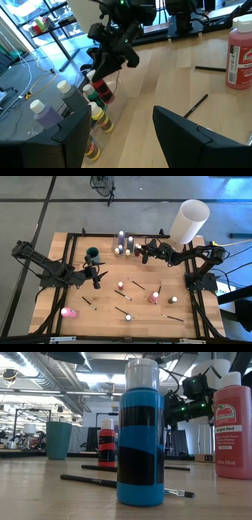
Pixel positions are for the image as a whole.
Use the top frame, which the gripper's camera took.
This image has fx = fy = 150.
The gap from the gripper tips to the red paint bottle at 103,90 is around 290 millimeters.
